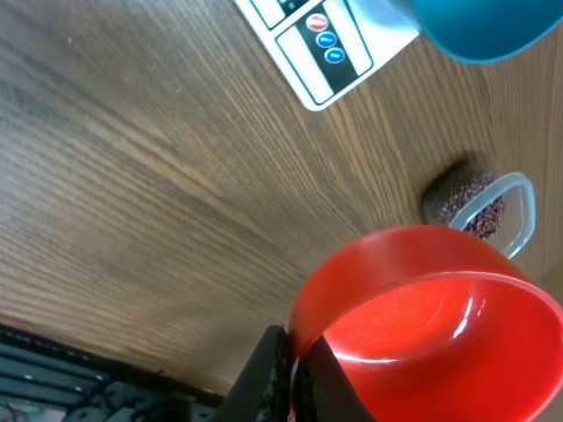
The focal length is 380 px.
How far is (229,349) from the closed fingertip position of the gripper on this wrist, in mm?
405

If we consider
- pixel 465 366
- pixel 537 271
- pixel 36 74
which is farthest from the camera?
pixel 537 271

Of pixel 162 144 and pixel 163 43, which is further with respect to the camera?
pixel 162 144

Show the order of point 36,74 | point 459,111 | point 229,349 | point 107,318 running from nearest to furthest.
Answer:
point 36,74, point 107,318, point 459,111, point 229,349

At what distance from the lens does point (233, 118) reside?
298 millimetres

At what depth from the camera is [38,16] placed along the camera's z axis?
21.6 centimetres

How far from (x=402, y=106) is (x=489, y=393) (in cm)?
31.0

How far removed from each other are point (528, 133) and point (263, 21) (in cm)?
39.9

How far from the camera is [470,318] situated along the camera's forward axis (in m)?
0.102

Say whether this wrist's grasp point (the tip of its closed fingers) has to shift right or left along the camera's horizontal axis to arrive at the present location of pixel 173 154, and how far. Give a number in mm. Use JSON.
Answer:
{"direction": "left", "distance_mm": 86}

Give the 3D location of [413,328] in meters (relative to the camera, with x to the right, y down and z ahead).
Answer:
(0.037, 0.033, 0.105)

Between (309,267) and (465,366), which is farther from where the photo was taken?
(309,267)

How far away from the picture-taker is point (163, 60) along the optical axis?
0.254m

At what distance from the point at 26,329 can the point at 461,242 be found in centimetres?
37.1

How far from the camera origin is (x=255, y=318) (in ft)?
1.498

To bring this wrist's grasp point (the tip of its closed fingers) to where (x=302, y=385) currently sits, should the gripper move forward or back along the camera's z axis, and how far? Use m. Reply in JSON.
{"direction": "back", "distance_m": 0.022}

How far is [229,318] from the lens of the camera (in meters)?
0.436

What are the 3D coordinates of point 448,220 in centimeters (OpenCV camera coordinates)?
(18.8, 1.1, 41.8)

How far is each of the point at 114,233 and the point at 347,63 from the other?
228mm

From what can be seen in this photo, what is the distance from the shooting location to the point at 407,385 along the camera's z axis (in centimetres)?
10.7

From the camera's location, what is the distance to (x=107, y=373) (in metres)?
0.379

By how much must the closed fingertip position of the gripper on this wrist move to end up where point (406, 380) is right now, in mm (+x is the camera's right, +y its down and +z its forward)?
(33, 15, 13)

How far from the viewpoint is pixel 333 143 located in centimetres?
35.3

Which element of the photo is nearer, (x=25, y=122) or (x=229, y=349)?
(x=25, y=122)

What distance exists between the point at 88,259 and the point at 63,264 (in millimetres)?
18

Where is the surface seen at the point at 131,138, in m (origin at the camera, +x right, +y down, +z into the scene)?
(-0.106, -0.051, 0.276)

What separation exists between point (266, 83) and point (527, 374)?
0.837 feet
